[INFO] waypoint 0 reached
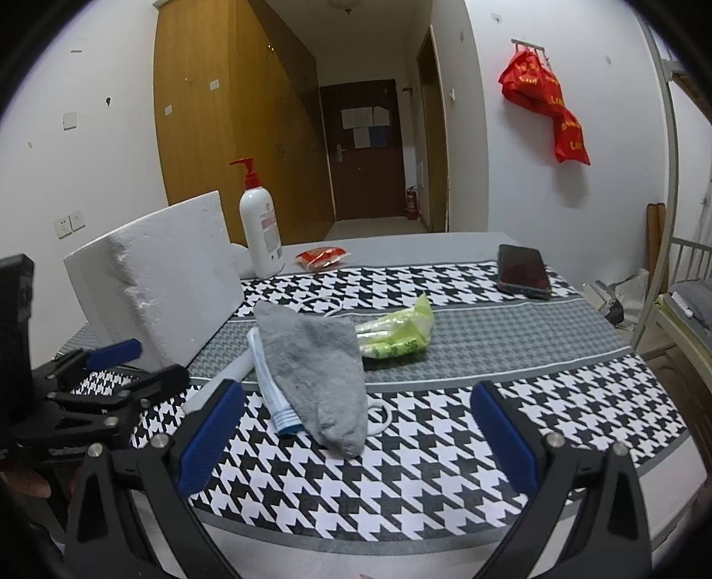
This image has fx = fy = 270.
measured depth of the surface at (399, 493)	13cm
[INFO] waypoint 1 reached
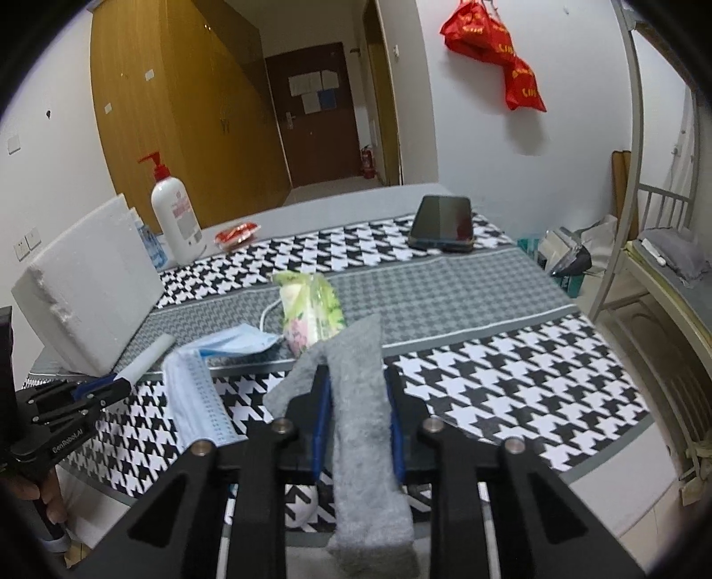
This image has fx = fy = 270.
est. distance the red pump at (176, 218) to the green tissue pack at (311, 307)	32cm
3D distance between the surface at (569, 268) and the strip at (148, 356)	161cm
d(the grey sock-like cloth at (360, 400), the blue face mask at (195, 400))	10cm
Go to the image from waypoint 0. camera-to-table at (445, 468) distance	14cm
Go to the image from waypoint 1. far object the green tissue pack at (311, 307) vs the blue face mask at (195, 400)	the green tissue pack
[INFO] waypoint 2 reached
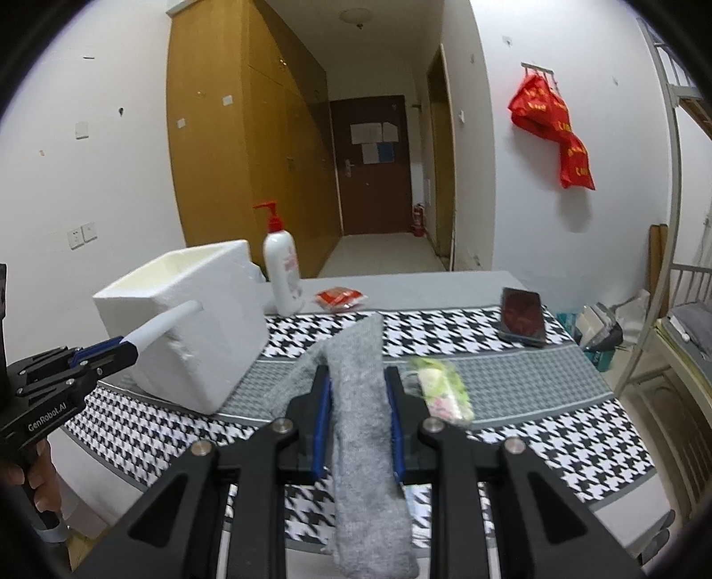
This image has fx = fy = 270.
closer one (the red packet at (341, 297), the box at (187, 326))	the box
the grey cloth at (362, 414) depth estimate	9cm
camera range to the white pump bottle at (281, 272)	43cm
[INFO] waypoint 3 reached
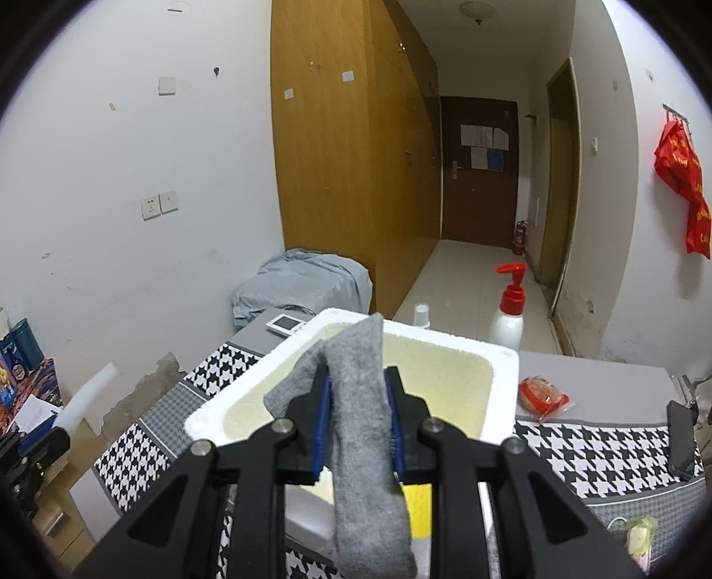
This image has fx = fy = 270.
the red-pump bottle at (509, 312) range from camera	26cm
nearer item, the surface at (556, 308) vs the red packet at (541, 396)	the red packet at (541, 396)
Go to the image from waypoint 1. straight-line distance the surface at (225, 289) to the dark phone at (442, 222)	28cm
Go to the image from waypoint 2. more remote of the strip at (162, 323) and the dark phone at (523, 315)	the dark phone
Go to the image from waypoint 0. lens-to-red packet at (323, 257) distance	42cm
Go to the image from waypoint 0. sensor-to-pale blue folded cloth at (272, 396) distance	18cm
